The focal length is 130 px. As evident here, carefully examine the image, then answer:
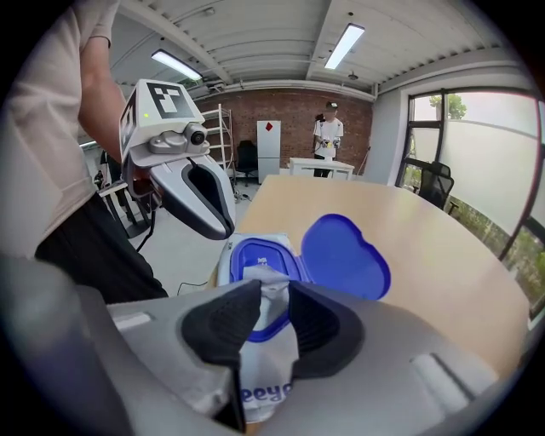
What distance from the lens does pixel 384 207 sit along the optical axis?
15.53 inches

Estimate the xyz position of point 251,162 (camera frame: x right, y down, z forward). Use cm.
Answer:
(-62.5, -150.9, 337.3)

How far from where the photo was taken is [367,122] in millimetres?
2710

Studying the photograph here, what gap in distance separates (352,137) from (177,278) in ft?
15.630

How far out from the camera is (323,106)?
268.1 cm

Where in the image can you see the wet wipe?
(272, 288)

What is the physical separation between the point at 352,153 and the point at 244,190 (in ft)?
10.868

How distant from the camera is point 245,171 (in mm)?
3245

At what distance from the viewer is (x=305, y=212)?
361 mm

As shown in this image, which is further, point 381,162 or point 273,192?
point 381,162

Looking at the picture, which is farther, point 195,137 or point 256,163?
point 256,163

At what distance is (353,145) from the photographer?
3120 mm

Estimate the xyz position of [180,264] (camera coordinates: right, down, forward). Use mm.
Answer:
(-1013, 523, 1165)

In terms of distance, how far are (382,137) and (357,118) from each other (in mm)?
898

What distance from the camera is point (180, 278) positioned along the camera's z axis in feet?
3.377

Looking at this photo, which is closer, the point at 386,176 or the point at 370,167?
the point at 386,176

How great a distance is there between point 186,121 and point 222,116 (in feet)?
13.040

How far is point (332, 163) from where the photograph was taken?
1661 millimetres
